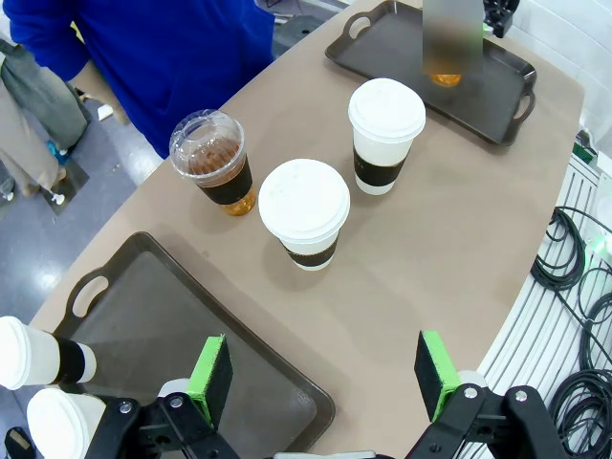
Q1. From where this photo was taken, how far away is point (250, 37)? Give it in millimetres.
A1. approximately 609 mm

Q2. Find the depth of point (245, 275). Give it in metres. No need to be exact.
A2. approximately 0.48 m

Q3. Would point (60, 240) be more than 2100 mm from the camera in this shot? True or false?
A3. false

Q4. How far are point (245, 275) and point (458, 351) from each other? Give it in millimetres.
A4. approximately 314 mm

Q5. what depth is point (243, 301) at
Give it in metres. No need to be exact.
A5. approximately 0.47 m

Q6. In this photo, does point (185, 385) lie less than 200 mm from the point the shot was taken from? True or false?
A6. true

